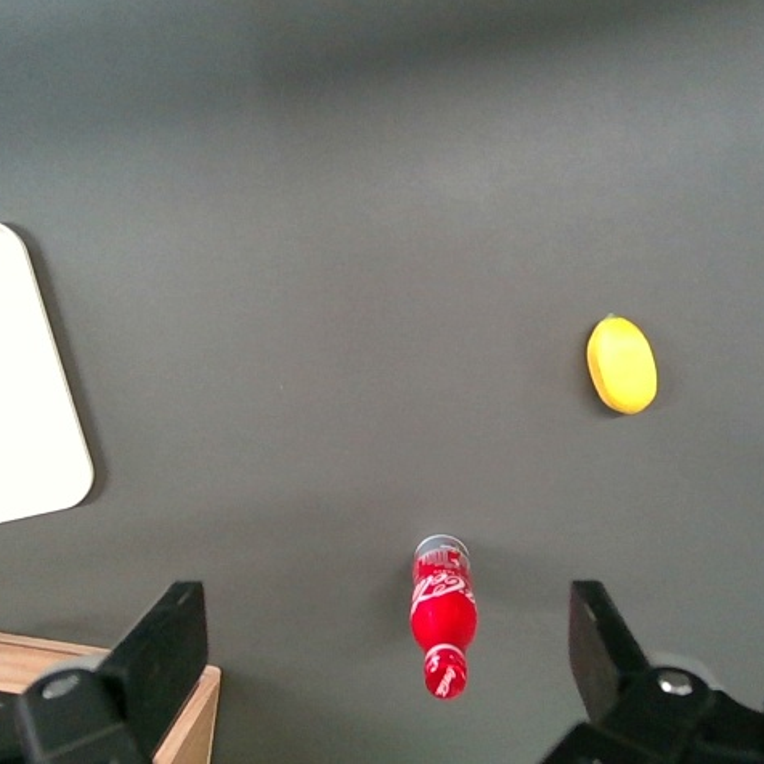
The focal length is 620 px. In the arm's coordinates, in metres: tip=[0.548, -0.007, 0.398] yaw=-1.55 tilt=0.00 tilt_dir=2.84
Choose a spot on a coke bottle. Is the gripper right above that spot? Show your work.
Coke bottle: at (443, 617)
Where the gripper would land: (411, 379)
Gap right in the image ≈ 0.023 m
Gap up in the image ≈ -0.161 m
Image right, in the arm's axes = (cos(yaw), sin(yaw)) = (cos(-1.55), sin(-1.55)) = (0.021, -1.000)
Image up, in the arm's axes = (-sin(yaw), cos(yaw)) = (1.000, 0.021)
Move = gap right × image right + gap up × image up = 0.023 × (0.021, -1.000) + (-0.161) × (1.000, 0.021) = (-0.161, -0.026) m
Target = tip + move = (0.548, -0.007) + (-0.161, -0.026) = (0.387, -0.033) m
Length of the move = √((-0.161)² + (-0.026)²) = 0.163 m
Lined up (within 0.02 m)? 0.163 ≥ 0.02, so no
